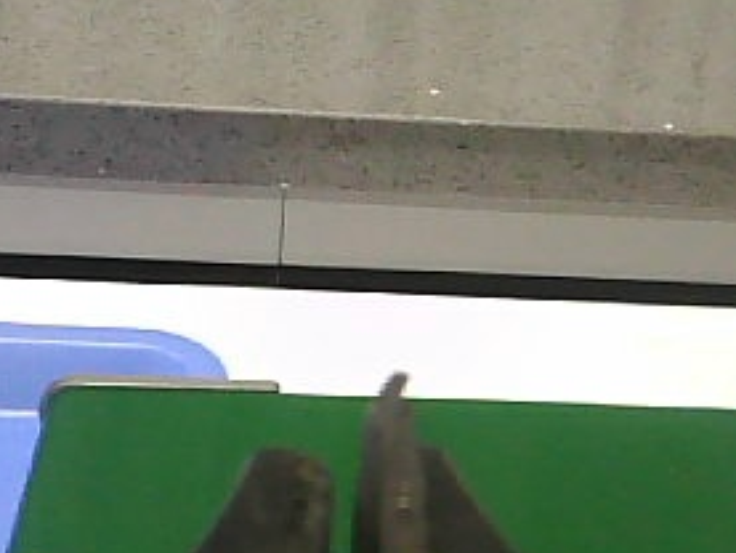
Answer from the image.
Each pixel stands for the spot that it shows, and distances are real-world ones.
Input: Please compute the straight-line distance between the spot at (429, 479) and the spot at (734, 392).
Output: 51.2 cm
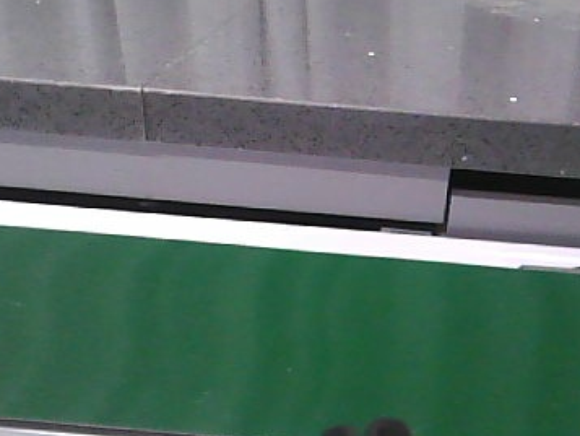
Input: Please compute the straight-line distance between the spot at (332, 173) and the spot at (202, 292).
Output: 24.1 cm
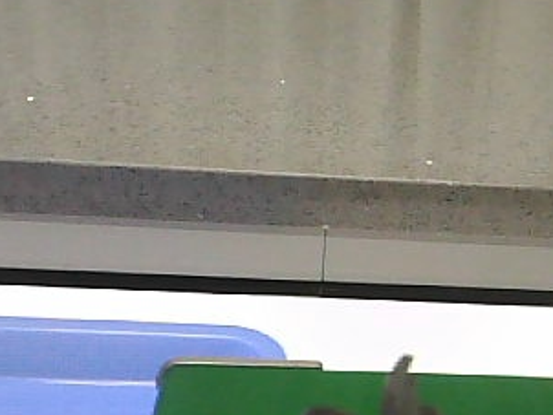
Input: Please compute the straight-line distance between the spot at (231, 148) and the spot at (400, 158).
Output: 11.8 cm
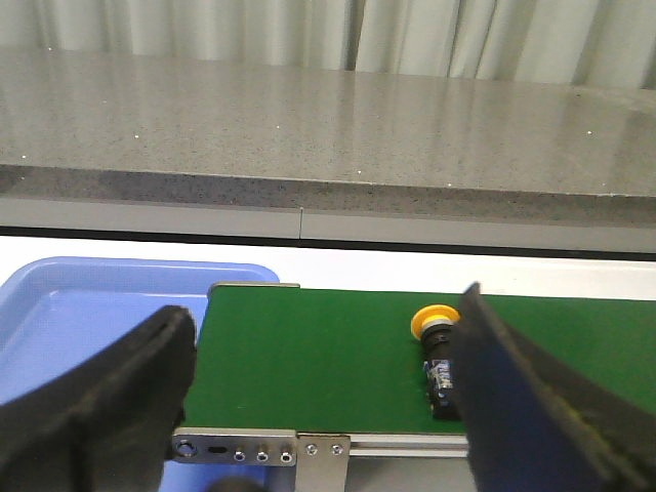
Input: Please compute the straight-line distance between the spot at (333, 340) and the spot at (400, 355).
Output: 5.2 cm
